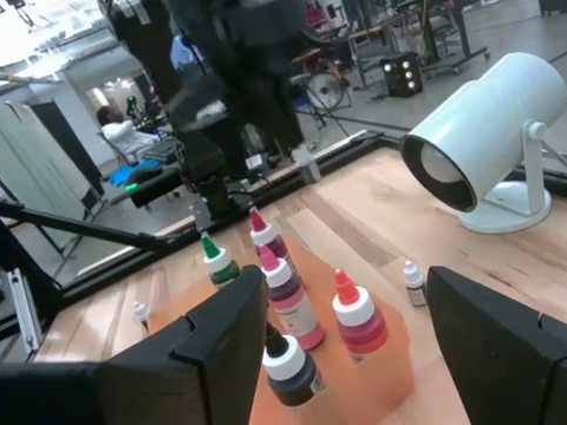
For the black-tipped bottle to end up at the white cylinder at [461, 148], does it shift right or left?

right

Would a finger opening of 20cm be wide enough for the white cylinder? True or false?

true

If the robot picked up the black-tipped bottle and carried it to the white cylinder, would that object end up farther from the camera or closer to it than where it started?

farther

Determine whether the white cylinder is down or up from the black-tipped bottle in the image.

up

